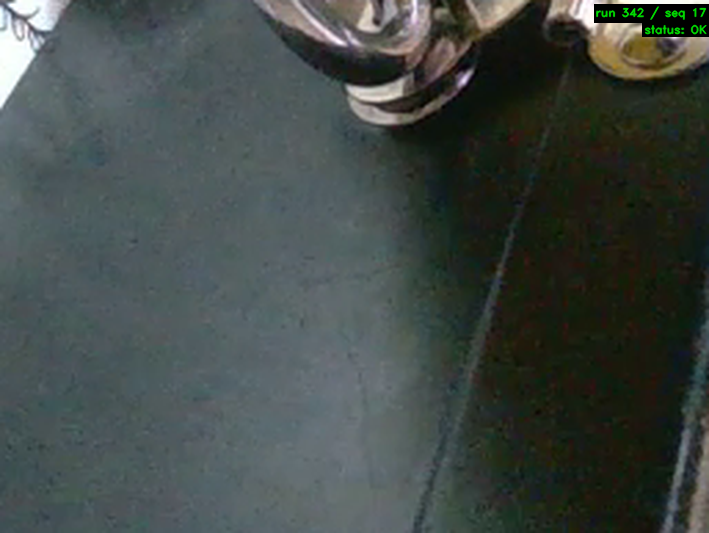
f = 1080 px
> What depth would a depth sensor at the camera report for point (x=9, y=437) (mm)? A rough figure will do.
91 millimetres
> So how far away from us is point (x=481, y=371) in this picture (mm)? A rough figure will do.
75 millimetres
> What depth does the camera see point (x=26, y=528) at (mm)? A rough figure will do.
84 millimetres
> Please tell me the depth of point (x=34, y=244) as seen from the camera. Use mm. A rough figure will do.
105 millimetres
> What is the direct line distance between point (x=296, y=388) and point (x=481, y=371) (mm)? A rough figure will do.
14 millimetres
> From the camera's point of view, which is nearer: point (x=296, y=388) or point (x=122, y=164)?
point (x=296, y=388)
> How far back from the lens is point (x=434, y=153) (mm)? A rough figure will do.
89 millimetres
